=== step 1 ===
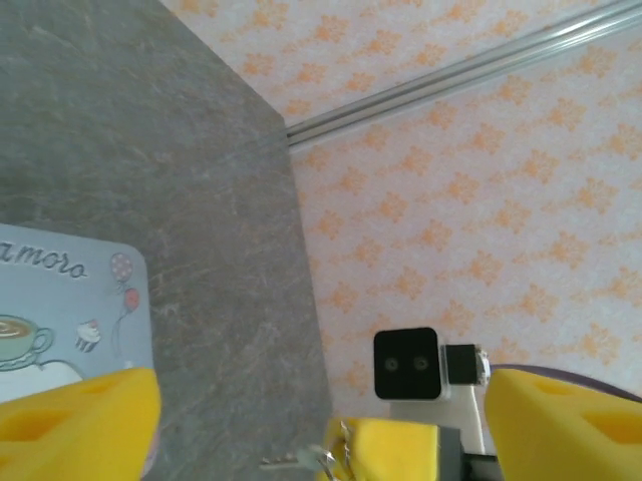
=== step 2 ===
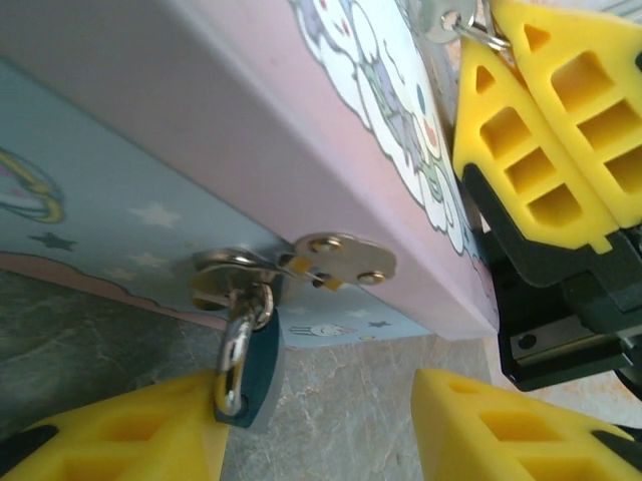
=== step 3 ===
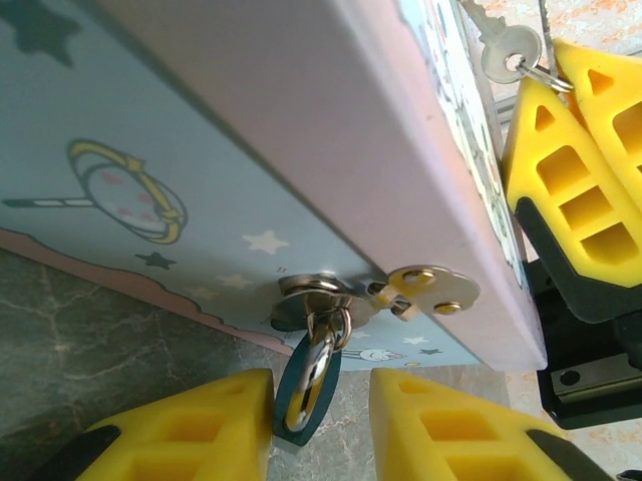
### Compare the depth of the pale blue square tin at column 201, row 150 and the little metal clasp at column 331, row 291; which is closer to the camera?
the pale blue square tin

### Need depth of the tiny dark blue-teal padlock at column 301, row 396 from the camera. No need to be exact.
3 in

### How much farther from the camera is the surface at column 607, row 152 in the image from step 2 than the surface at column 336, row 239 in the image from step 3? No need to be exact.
1 in

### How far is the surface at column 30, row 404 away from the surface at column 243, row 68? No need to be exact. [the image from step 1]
24 in

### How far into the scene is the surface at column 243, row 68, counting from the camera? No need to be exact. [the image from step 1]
24 in

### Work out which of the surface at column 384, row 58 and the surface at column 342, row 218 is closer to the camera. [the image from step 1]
the surface at column 384, row 58

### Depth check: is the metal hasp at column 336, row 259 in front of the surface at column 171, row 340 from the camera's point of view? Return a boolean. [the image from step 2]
true

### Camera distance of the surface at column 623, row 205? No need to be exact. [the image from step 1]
23 in

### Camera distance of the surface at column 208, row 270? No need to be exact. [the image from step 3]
3 in

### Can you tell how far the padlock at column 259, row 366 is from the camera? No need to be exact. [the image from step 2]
3 in

